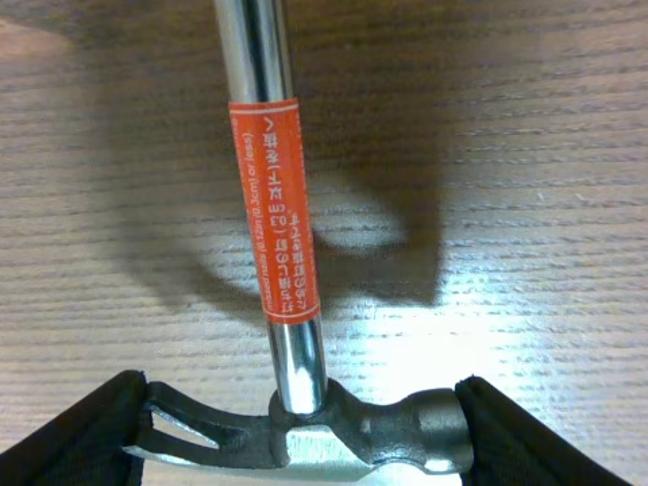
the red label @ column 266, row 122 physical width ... 0.4 in
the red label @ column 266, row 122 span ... 1.5 in
